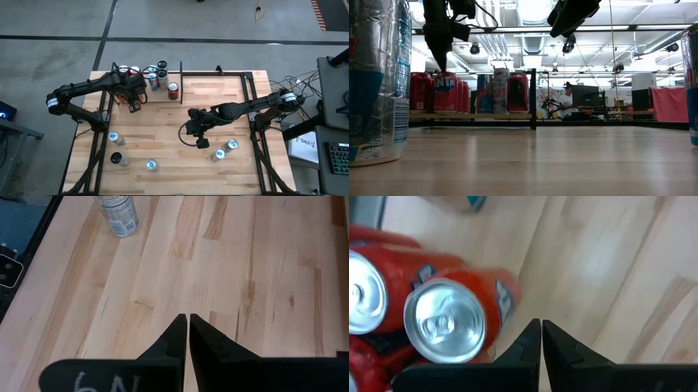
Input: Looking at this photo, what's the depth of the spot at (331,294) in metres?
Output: 0.287 m
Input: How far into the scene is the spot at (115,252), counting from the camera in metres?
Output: 0.312 m
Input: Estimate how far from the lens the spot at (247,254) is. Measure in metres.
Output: 0.309 m
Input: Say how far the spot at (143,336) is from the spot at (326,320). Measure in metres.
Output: 0.288 m
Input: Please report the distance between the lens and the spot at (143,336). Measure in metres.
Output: 0.270 m
